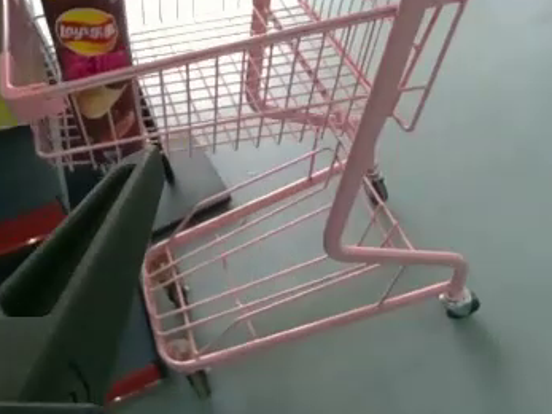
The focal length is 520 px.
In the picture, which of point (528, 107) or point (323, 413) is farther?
point (528, 107)

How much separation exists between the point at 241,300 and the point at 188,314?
0.361 feet

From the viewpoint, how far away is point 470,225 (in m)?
1.241

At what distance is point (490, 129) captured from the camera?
1.426 meters

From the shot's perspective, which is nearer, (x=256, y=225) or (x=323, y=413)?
(x=323, y=413)

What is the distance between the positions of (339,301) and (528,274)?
0.442 m

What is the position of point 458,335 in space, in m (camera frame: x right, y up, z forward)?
(0.381, -0.268, 1.076)

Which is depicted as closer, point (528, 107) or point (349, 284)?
point (349, 284)

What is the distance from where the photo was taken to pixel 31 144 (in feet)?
2.471

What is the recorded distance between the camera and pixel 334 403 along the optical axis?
101.1cm

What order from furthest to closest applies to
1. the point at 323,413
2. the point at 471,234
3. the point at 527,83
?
the point at 527,83 → the point at 471,234 → the point at 323,413

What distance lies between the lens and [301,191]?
1.183 m

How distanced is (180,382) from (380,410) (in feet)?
1.276

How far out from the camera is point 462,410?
0.986 m

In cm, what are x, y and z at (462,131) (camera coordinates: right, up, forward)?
(52.2, 21.2, 142.6)

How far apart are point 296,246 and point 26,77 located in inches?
29.82

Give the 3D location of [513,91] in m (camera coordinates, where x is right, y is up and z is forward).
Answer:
(0.716, 0.348, 1.516)

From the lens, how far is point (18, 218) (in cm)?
68.3

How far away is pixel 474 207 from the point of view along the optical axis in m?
1.273

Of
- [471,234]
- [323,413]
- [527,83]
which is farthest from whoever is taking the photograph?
[527,83]

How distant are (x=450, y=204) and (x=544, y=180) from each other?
27.2 cm

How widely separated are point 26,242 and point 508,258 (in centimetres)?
98.2

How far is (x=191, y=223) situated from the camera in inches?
50.76
